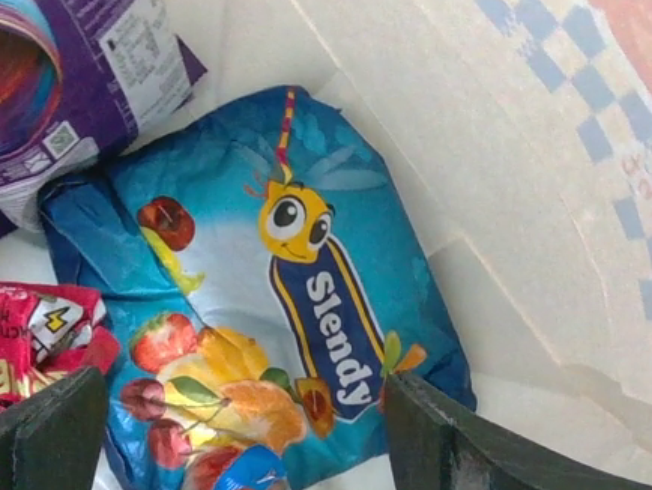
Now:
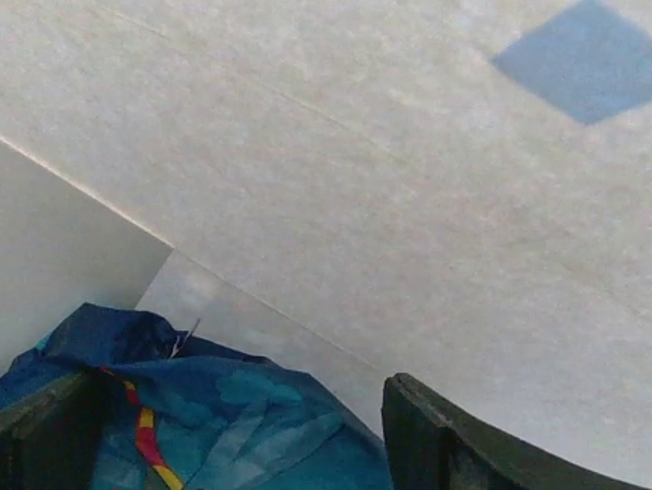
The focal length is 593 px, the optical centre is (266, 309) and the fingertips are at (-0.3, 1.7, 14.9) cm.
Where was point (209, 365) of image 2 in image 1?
[336, 120]
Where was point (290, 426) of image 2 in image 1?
[360, 169]
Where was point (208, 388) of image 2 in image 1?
[330, 127]
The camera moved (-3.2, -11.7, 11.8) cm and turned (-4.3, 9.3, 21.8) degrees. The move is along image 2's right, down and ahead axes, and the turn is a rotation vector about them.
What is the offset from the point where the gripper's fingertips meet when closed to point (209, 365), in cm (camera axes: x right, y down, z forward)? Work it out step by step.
Match in image 1: (336, 120)
Lens distortion: small
Corrected for the turn = (336, 120) rotated by (4.3, -9.3, -21.8) degrees = (156, 75)
Shift in y = 75 − 365 = -290 px
Pixels from centre = 75 − 309 = -234 px
Depth = (focal length × move down − pixels from centre × move ahead) ÷ shift = (593 × (-11.7) − (-234) × 11.8) ÷ (-290) = (-6938.1 − (-2761.2)) ÷ (-290) = -4176.9 ÷ (-290) = 14.4 cm
Right of the camera = (x − centre x) × depth ÷ focal length = (209 − 266) × 14.4 ÷ 593 = -1.4 cm
Down from the camera = (y − centre y) × depth ÷ focal length = (365 − 309) × 14.4 ÷ 593 = 1.4 cm
From the fingertips = (right, down, depth) − fingertips = (-1.4, 1.4, 14.4) − (-0.3, 1.7, 14.9) = (-1.1, -0.3, -0.5) cm
Would closing now pinch that exact spot? yes
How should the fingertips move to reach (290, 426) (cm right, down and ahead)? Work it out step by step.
Match in image 1: (360, 169)
Lens distortion: small
Corrected for the turn = (360, 169) rotated by (4.3, -9.3, -21.8) degrees = (198, 116)
Shift in y = 116 − 426 = -310 px
Pixels from centre = 116 − 309 = -193 px
Depth = (focal length × move down − pixels from centre × move ahead) ÷ shift = (593 × (-11.7) − (-193) × 11.8) ÷ (-310) = (-6938.1 − (-2277.4)) ÷ (-310) = -4660.7 ÷ (-310) = 15.0 cm
Right of the camera = (x − centre x) × depth ÷ focal length = (290 − 266) × 15.0 ÷ 593 = 0.6 cm
Down from the camera = (y − centre y) × depth ÷ focal length = (426 − 309) × 15.0 ÷ 593 = 3.0 cm
From the fingertips = (right, down, depth) − fingertips = (0.6, 3.0, 15.0) − (-0.3, 1.7, 14.9) = (0.9, 1.3, 0.1) cm
Would closing now pinch that exact spot? yes
